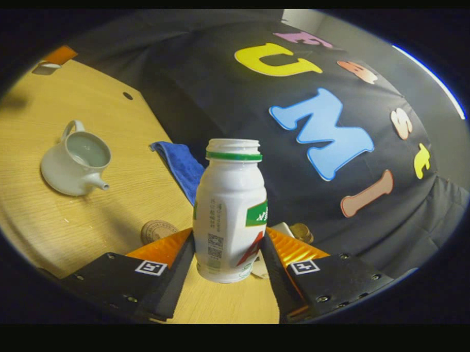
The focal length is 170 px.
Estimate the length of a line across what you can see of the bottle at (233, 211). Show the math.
True size: about 5.1 cm
Edges: (194, 211), (267, 211)
Apparent size = 267 - 194 = 73 px
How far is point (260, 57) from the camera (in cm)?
45.0
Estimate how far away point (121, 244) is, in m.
0.150
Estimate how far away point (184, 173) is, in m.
0.408
